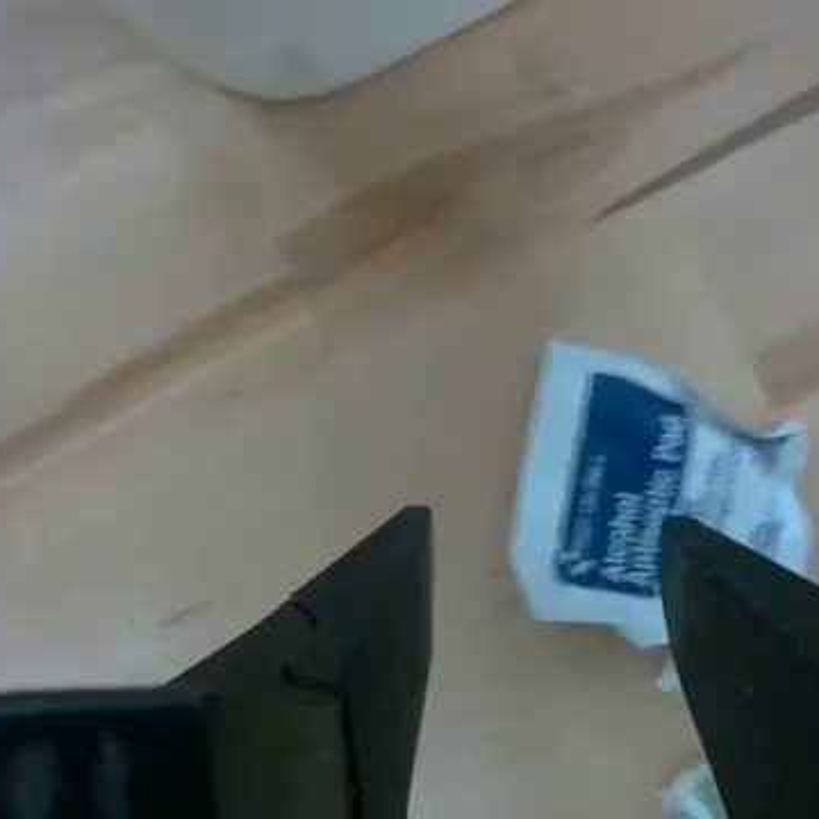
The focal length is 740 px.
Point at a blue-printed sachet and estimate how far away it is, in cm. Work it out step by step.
Location: (635, 492)
Edge pixels: (516, 475), (810, 538)
Apparent span = √((810 − 516)² + (538 − 475)²) = 301 px
Actual span ≈ 5.2 cm
Depth = focal length × actual span / apparent span = 740 × 5.2 / 301 = 12.8 cm
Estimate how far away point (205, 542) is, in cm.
13.1
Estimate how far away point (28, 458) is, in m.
0.129
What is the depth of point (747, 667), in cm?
7.9
